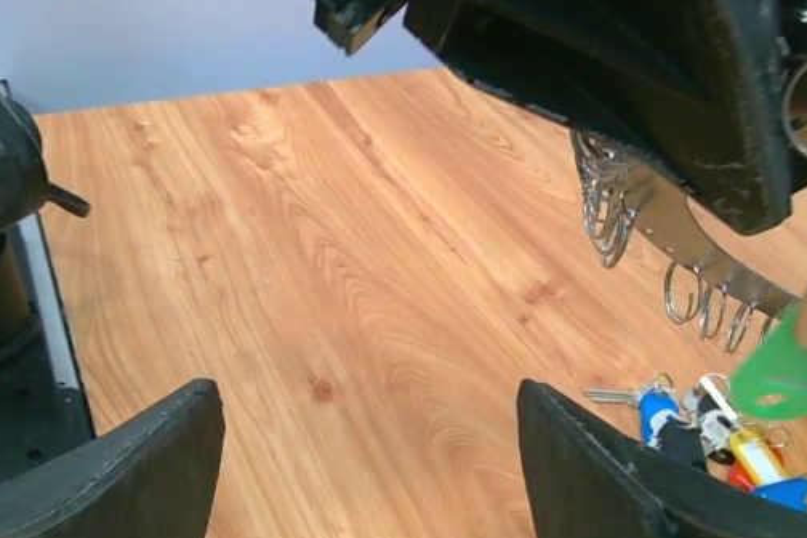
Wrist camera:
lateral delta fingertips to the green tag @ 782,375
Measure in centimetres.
Right 8.6 cm.
